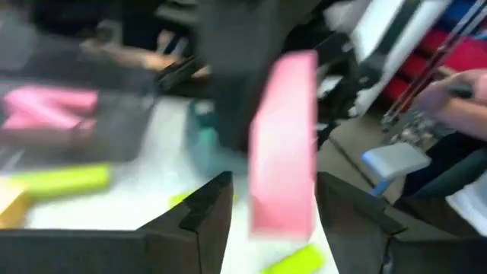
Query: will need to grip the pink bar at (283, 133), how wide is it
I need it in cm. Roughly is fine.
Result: 3 cm.
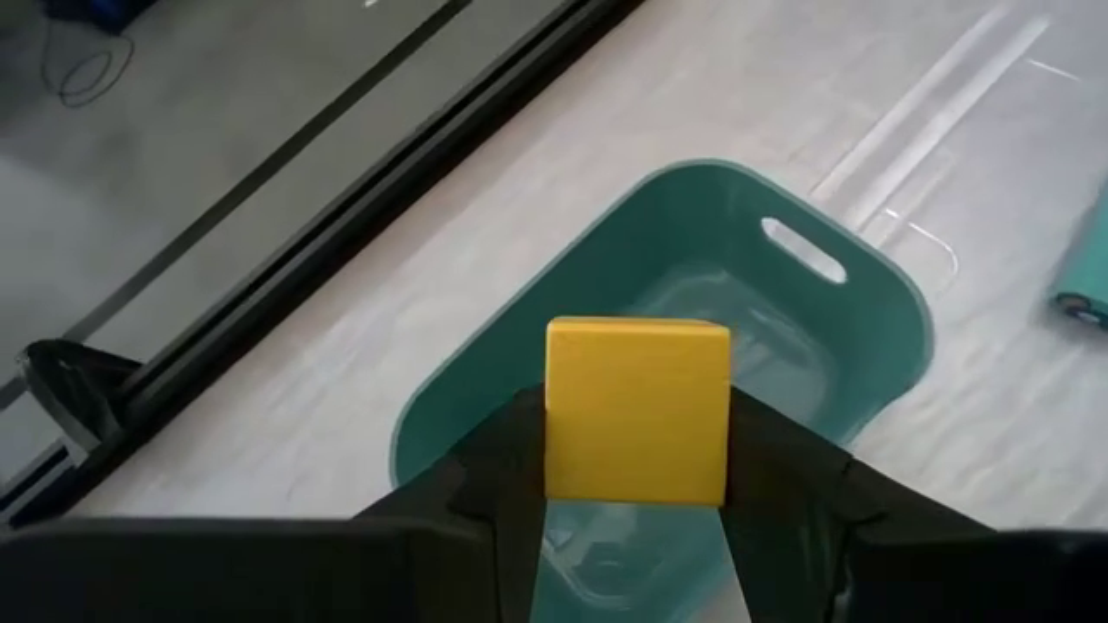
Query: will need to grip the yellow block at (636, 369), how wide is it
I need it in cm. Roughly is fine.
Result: 3 cm.
